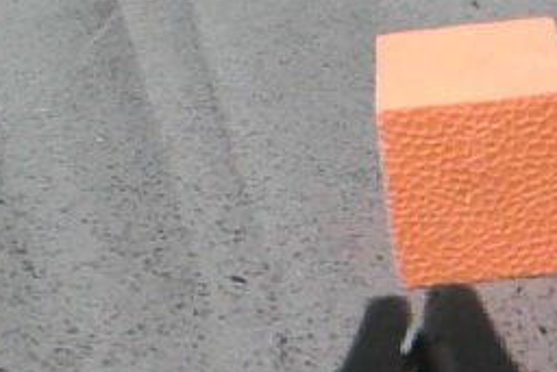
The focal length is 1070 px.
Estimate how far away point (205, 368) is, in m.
0.296
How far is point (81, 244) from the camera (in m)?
0.368
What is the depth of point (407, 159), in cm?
30.4
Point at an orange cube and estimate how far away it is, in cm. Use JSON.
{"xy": [479, 103], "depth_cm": 29.7}
